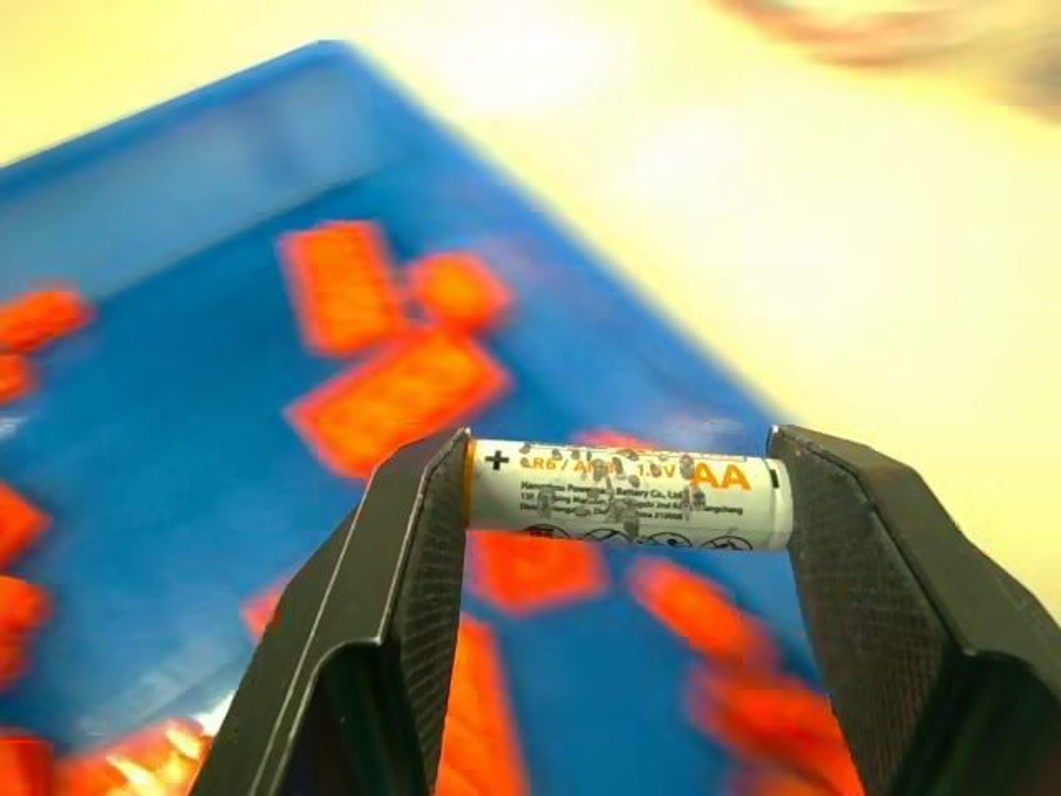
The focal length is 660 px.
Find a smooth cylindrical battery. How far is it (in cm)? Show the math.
Location: (675, 498)
Edge pixels: (626, 541), (632, 450)
Apparent size = sqrt((632 - 626)**2 + (541 - 450)**2) = 91 px
Physical size ~ 1.3 cm
Distance from the camera = focal length * physical size / apparent size = 660 * 1.3 / 91 = 9.4 cm
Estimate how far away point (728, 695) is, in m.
0.173
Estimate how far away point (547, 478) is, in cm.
9.3
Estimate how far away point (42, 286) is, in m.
0.257
